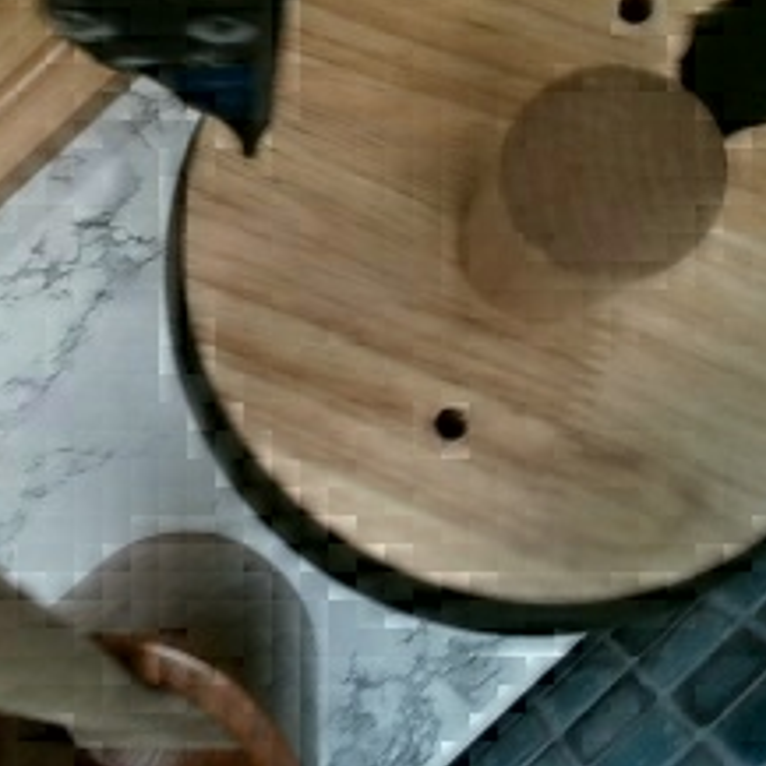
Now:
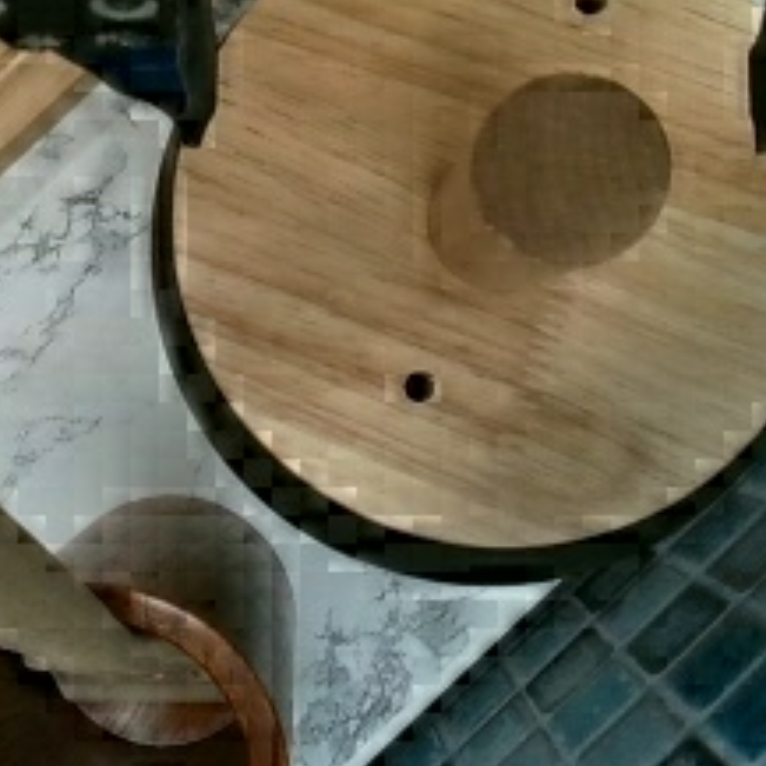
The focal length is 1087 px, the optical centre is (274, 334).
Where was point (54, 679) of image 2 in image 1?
[64, 729]
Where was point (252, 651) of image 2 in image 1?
[277, 706]
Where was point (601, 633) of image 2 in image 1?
[643, 679]
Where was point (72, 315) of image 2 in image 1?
[84, 343]
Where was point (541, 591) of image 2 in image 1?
[574, 641]
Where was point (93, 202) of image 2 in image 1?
[105, 227]
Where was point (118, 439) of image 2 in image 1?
[131, 472]
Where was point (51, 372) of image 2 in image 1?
[61, 402]
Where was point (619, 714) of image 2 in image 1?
out of view
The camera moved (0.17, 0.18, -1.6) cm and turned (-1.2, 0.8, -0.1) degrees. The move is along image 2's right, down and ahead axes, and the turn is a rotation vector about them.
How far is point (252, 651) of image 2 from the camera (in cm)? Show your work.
Same point in image 1: (277, 706)
Lens distortion: small
With the camera's turn undone = (277, 706) rotated by (1.2, -0.8, 0.1) degrees = (261, 681)
Disparity in y = 681 - 651 = 30 px
Pixels from centre = 681 - 334 = 347 px
Depth = (focal length · move down - pixels from centre · move ahead) / disparity = (1087 · 0.18 - 347 · (-1.6)) / 30 = (195.66 - (-555.2)) / 30 = 750.86 / 30 = 25.0 cm
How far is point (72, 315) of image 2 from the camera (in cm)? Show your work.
Same point in image 1: (84, 343)
Lens distortion: small
With the camera's turn undone = (84, 343) rotated by (1.2, -0.8, 0.1) degrees = (68, 320)
Disparity in y = 320 - 315 = 5 px, too small to triangulate
Depth ≈ 39.3 cm
